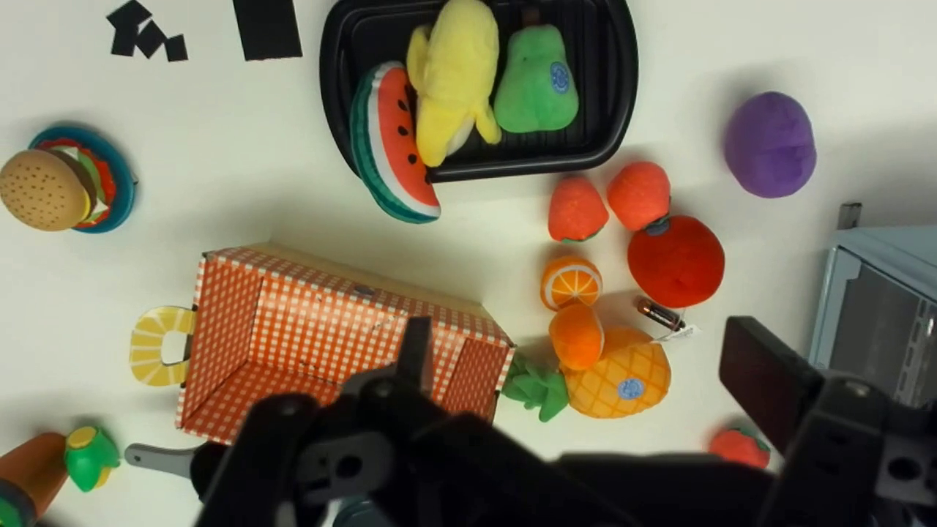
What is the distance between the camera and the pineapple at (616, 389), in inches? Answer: 18.9in
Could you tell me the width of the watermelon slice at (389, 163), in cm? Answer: 5.1cm
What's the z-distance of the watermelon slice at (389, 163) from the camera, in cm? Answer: 41.6cm
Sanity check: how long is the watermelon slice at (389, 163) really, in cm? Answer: 12.1cm
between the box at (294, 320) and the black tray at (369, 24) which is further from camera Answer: the box
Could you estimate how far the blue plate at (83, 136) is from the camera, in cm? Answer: 47.9cm
